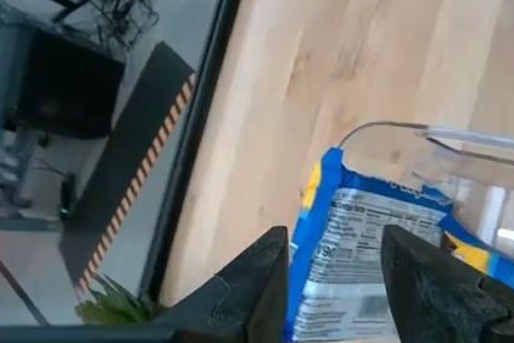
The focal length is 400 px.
- My hand camera: how far up or down to the blue-and-yellow packet @ [352, 249] from my aim?
- About 2 in down.
- Is the blue-and-yellow packet @ [352, 249] right of the gripper or left of it?
- That's right.
